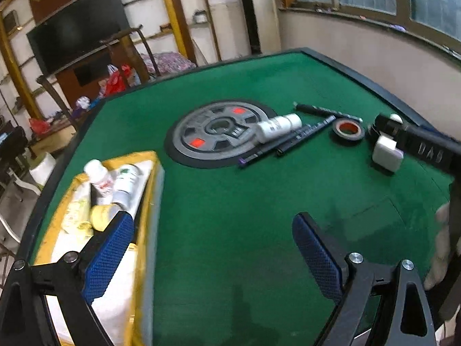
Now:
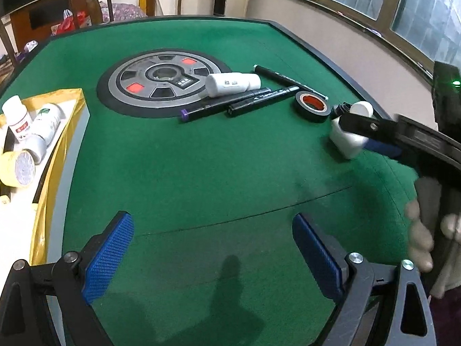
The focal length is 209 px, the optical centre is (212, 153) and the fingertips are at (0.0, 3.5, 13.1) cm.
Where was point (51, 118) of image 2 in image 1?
[130, 175]
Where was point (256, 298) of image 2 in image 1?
[298, 310]
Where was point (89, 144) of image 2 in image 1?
[168, 194]
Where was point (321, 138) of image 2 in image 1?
[359, 160]
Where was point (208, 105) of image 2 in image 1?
[260, 151]
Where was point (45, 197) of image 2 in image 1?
[142, 239]
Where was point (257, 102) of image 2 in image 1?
[299, 141]
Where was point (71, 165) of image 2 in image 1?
[156, 212]
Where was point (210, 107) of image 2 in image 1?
[261, 153]
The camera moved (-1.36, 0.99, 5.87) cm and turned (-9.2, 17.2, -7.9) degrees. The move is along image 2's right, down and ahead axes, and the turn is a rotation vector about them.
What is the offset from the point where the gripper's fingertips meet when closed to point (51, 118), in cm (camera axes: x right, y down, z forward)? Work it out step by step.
In image 1: (130, 175)
Lens distortion: too large to triangulate
Depth by eye ≈ 20.4 cm
Right of the camera ≈ -20.4 cm
Down from the camera ≈ -4.5 cm
From the fingertips = (right, down, depth) − fingertips = (-20.4, -4.5, 20.4) − (0.0, 3.5, 13.1) = (-20.4, -8.0, 7.3) cm
Between the fingers? no
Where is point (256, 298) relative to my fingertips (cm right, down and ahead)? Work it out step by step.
In image 1: (298, 310)
Lens distortion: too large to triangulate
Depth by eye ≈ 13.6 cm
Right of the camera ≈ 3.5 cm
Down from the camera ≈ 11.6 cm
From the fingertips = (right, down, depth) − fingertips = (3.5, 11.6, 13.6) − (0.0, 3.5, 13.1) = (3.5, 8.1, 0.5) cm
Between the fingers? no
